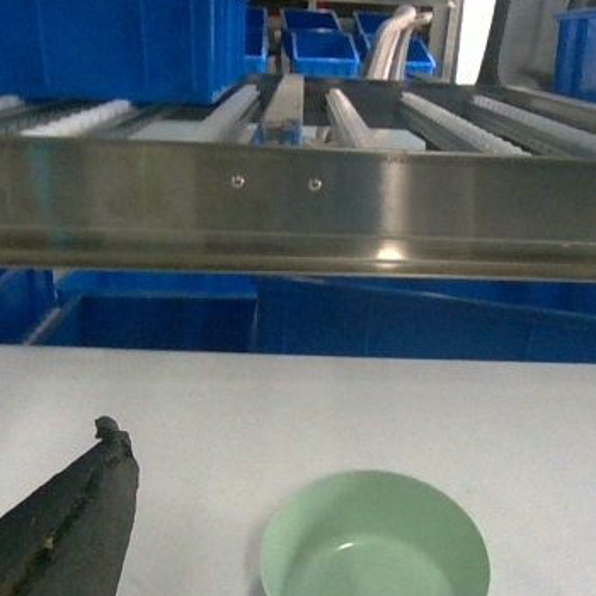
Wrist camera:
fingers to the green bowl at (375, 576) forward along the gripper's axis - 18.8 cm
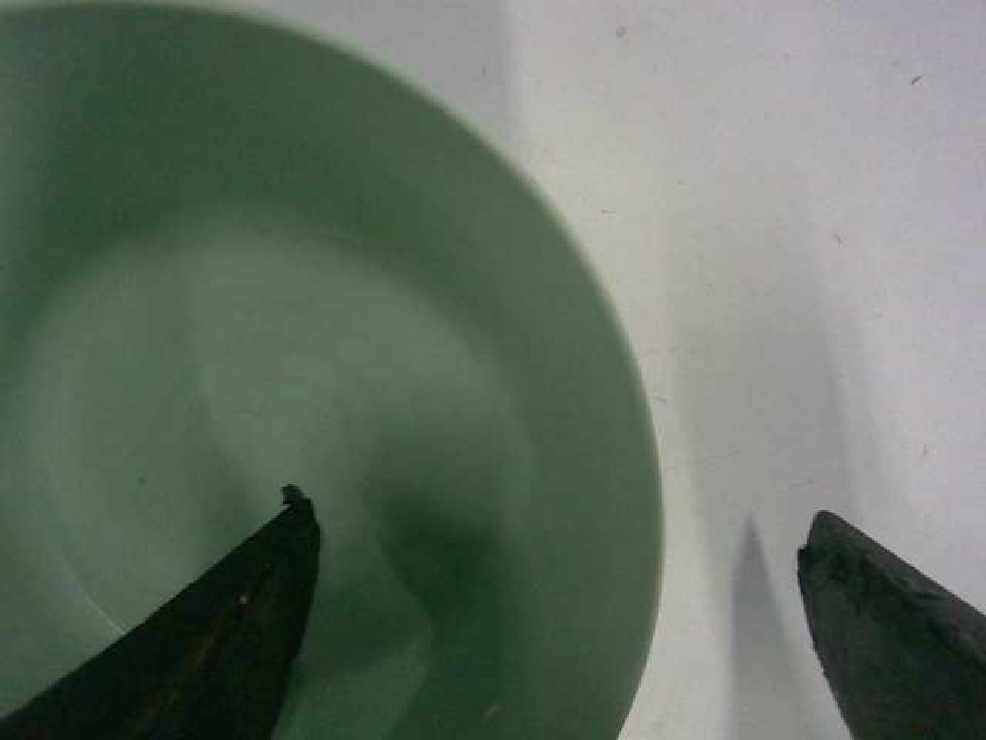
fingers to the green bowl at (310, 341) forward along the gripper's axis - 2.3 cm
